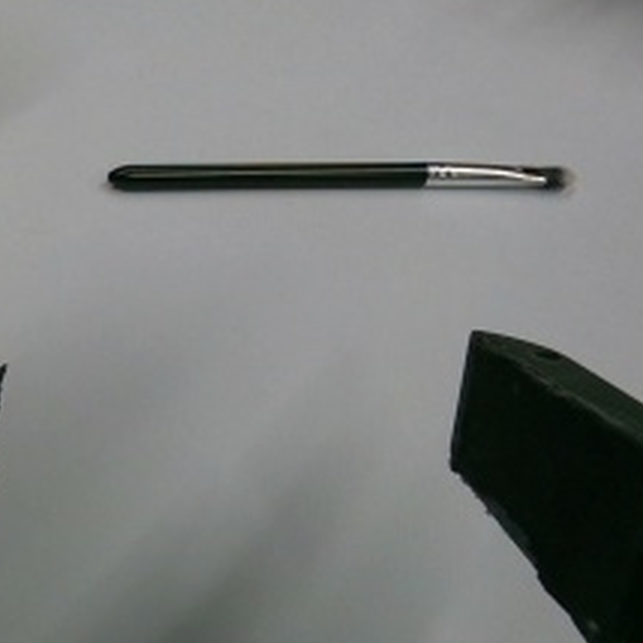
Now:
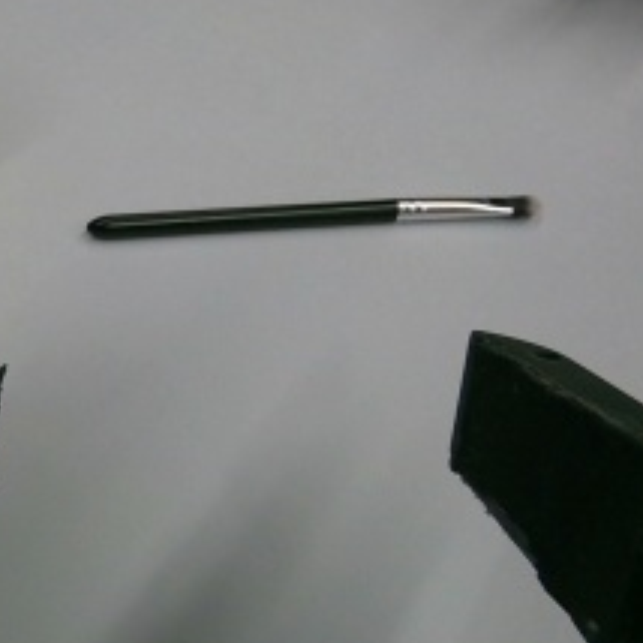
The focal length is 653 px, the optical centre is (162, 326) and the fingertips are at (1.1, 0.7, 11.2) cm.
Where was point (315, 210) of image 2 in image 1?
[343, 170]
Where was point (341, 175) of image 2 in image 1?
[369, 138]
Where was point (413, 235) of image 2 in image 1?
[442, 202]
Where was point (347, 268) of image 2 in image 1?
[373, 231]
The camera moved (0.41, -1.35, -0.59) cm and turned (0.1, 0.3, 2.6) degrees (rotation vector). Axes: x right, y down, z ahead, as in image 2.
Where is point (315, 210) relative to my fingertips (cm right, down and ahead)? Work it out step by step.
In image 1: (343, 170)
Lens distortion: small
With the camera's turn undone = (343, 170) rotated by (-0.1, -0.3, -2.6) degrees = (332, 163)
Parallax in y = 163 - 210 = -47 px
Pixels from centre = 163 - 326 = -163 px
Depth = (focal length × move down - pixels from centre × move ahead) / parallax = (653 × (-1.35) - (-163) × (-0.59)) / (-47) = (-881.55 - 96.17) / (-47) = -977.72 / (-47) = 20.8 cm
Right of the camera = (x - centre x) × depth / focal length = (315 - 162) × 20.8 / 653 = 4.9 cm
Down from the camera = (y - centre y) × depth / focal length = (210 - 326) × 20.8 / 653 = -3.7 cm
Offset = (right, down, depth) - fingertips = (4.9, -3.7, 20.8) - (1.1, 0.7, 11.2) = (3.8, -4.4, 9.6) cm
Would closing now pinch that exact spot? no
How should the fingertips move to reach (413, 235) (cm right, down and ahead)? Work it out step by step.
In image 1: (442, 202)
Lens distortion: small
With the camera's turn undone = (442, 202) rotated by (-0.1, -0.3, -2.6) degrees = (432, 191)
Parallax in y = 191 - 235 = -44 px
Pixels from centre = 191 - 326 = -135 px
Depth = (focal length × move down - pixels from centre × move ahead) / parallax = (653 × (-1.35) - (-135) × (-0.59)) / (-44) = (-881.55 - 79.65) / (-44) = -961.2 / (-44) = 21.8 cm
Right of the camera = (x - centre x) × depth / focal length = (413 - 162) × 21.8 / 653 = 8.4 cm
Down from the camera = (y - centre y) × depth / focal length = (235 - 326) × 21.8 / 653 = -3.0 cm
Offset = (right, down, depth) - fingertips = (8.4, -3.0, 21.8) - (1.1, 0.7, 11.2) = (7.3, -3.7, 10.6) cm
Would closing now pinch that exact spot? no
